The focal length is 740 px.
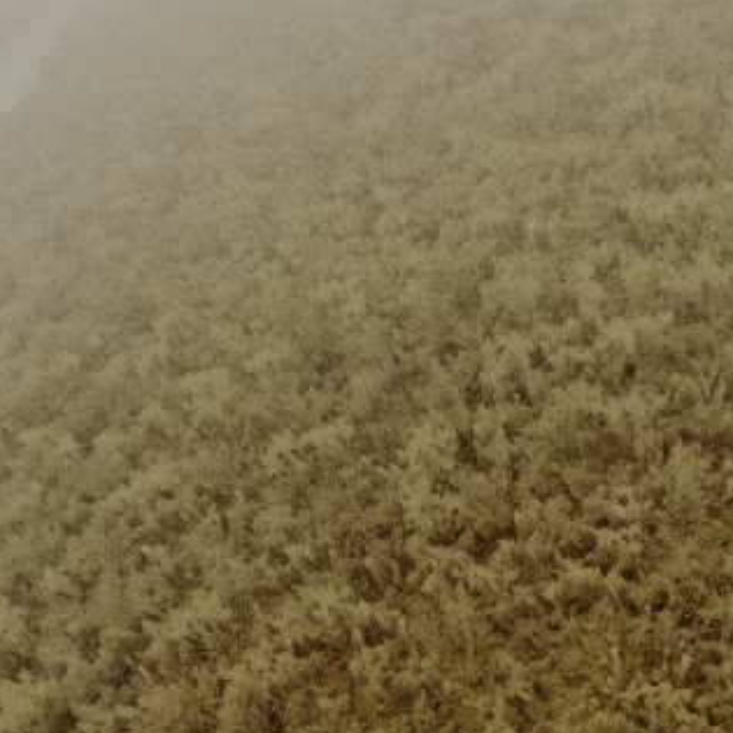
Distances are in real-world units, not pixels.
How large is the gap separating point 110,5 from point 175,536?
3482cm

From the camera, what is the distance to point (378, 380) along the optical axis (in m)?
8.07

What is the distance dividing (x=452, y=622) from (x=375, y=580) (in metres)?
0.99

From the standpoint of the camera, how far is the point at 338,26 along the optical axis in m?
19.7

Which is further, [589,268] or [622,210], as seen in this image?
[622,210]

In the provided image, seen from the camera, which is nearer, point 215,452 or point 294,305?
point 215,452

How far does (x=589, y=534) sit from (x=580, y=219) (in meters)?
4.49

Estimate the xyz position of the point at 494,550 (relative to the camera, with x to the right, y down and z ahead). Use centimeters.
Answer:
(110, 160, 616)

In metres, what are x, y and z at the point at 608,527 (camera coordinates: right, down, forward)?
(2.01, 1.35, 5.93)

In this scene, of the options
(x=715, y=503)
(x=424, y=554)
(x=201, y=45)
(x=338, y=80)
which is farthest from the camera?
(x=201, y=45)

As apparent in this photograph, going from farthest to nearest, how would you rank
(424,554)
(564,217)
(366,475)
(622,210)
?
(564,217) → (622,210) → (366,475) → (424,554)

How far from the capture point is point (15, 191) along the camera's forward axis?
1887 cm

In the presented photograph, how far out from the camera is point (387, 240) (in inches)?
412

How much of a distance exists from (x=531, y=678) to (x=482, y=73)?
471 inches

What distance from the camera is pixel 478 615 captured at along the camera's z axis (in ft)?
17.2

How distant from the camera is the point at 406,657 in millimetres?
5629

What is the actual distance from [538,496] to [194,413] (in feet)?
13.7

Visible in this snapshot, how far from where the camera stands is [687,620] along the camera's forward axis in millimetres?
5031

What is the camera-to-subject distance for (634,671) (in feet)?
16.0

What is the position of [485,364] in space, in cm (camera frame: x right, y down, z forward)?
(121, 3, 758)

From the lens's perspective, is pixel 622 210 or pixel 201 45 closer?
pixel 622 210

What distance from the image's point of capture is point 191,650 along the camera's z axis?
20.6 ft

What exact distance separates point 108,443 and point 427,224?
201 inches
